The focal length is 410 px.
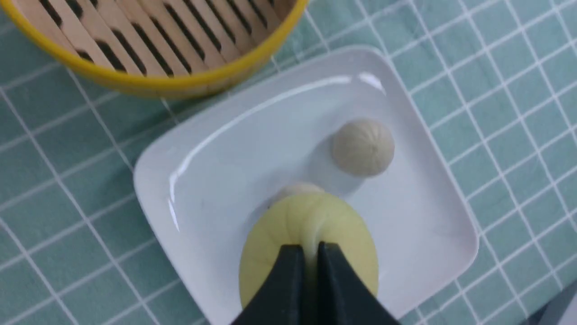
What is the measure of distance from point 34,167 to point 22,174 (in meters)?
0.010

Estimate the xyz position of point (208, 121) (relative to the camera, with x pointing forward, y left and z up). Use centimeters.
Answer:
(32.1, 6.5, 3.6)

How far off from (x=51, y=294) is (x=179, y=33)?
0.218 meters

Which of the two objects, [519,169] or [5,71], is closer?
[5,71]

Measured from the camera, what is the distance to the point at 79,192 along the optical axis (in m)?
0.312

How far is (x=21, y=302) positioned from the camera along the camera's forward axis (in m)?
0.301

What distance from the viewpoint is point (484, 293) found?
40.2cm

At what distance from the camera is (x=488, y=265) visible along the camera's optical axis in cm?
40.3

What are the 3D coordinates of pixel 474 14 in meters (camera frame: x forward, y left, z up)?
(0.406, -0.181, 0.151)

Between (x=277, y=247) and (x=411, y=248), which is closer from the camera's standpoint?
(x=277, y=247)

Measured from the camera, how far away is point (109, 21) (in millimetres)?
297

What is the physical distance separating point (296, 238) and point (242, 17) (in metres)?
0.251

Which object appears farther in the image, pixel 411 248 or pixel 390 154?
pixel 411 248

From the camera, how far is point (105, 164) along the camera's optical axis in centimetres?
31.7

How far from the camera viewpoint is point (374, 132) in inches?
13.14

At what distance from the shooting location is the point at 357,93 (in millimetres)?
360

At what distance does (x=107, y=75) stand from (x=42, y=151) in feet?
0.325

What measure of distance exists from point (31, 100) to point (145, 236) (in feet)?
0.435

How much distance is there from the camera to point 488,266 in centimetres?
40.3

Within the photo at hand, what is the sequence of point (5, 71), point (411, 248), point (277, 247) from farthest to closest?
point (411, 248) → point (5, 71) → point (277, 247)

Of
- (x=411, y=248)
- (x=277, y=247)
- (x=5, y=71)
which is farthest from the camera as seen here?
(x=411, y=248)

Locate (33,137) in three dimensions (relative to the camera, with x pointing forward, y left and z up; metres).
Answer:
(0.306, 0.193, 0.022)

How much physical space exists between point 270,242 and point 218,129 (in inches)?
8.82
